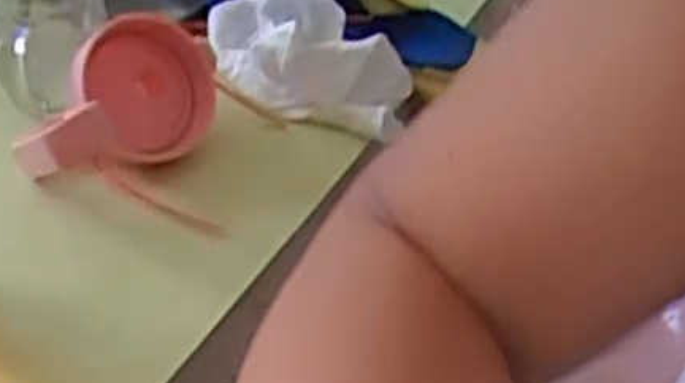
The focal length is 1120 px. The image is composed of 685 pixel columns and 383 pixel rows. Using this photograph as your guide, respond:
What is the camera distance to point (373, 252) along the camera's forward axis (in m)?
0.356

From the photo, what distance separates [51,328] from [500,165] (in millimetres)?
304

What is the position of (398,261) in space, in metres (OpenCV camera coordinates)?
(0.018, 0.022, 0.351)

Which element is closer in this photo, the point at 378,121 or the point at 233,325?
the point at 233,325

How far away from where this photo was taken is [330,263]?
0.368 meters

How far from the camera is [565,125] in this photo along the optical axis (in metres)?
0.308

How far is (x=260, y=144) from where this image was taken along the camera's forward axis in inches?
27.87

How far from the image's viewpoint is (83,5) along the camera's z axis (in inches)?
27.95

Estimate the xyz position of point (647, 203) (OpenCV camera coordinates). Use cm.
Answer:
(8.1, 0.3, 30.3)

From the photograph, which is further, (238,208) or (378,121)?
(378,121)

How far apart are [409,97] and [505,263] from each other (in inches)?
16.59

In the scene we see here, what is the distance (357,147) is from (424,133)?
34.8 centimetres

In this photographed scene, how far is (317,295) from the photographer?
1.197ft

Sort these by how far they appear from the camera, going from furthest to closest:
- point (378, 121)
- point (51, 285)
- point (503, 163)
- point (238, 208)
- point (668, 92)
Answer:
point (378, 121), point (238, 208), point (51, 285), point (503, 163), point (668, 92)

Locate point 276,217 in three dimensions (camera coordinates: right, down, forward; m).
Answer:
(-0.039, 0.015, 0.657)

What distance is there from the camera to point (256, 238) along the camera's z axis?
639 mm

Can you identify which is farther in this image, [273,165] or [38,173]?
[273,165]

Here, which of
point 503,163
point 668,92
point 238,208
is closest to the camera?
point 668,92

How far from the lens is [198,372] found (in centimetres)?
56.9

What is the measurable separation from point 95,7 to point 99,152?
0.141 metres

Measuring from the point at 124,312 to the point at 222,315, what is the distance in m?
0.052

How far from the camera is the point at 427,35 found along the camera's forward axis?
0.805 metres

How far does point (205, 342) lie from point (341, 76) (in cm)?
25.1
